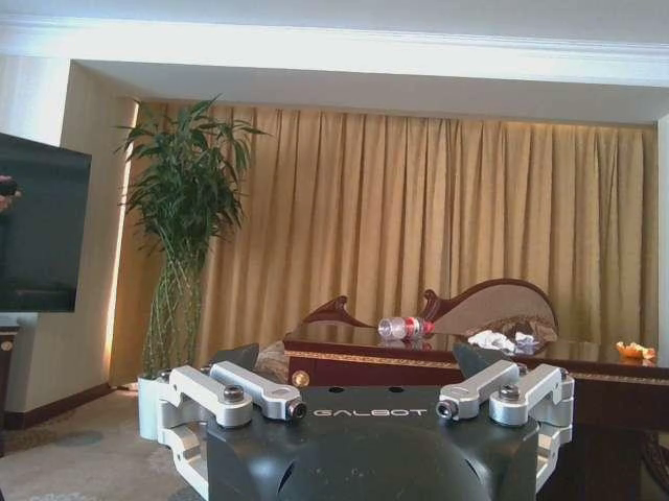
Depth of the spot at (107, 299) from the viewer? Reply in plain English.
Approximately 3.08 m.
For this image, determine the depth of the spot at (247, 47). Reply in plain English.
Maybe 2.49 m.
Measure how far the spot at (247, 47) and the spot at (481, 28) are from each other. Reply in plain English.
It's about 1.38 m.
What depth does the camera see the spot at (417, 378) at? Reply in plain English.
It's 1.01 m away.
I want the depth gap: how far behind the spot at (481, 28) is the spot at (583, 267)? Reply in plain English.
by 0.77 m
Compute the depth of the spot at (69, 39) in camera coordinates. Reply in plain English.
2.54 m or so.
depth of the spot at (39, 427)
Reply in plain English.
The camera is 2.42 m from the spot at (39, 427).
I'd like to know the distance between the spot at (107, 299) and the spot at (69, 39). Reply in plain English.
That's roughly 1.77 m.
